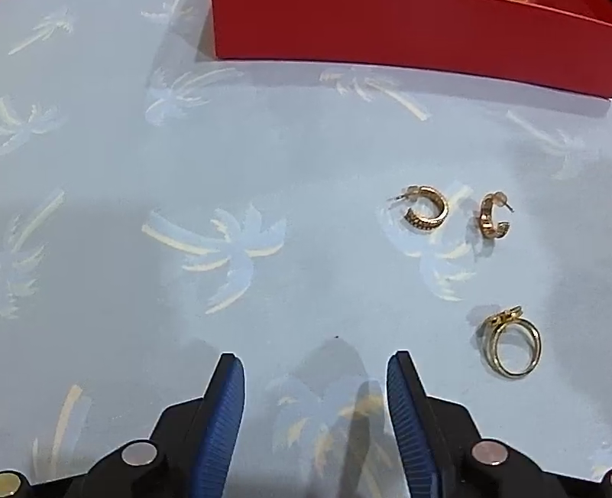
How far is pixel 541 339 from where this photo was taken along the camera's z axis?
151 millimetres

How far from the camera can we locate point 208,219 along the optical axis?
169 mm

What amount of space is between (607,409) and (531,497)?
0.10 meters

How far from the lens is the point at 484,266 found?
166mm

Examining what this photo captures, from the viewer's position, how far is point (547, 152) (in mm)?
204

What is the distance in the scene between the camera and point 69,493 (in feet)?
0.24

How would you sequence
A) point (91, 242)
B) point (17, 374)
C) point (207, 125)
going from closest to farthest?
1. point (17, 374)
2. point (91, 242)
3. point (207, 125)

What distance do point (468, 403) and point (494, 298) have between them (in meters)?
0.04

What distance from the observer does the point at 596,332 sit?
15.3 centimetres

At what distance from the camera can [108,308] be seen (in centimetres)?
14.7

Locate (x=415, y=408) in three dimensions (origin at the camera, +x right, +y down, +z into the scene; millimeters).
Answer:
(23, 34, 95)

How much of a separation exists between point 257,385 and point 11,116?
180 millimetres

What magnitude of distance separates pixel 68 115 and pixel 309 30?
12.3 cm

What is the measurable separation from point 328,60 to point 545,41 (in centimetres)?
11.7

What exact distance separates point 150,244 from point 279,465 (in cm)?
8.8

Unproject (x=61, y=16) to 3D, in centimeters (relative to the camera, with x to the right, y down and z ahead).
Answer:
(-16.1, -15.1, 25.0)

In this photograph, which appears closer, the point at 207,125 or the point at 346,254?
the point at 346,254

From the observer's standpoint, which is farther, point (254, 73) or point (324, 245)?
point (254, 73)

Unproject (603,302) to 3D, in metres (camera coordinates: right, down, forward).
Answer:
(0.119, 0.022, 0.160)

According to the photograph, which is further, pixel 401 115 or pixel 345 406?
pixel 401 115

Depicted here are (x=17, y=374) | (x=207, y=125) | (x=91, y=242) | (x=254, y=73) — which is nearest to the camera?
(x=17, y=374)

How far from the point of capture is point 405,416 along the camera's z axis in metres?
0.10

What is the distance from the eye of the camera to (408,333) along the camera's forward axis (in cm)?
15.0
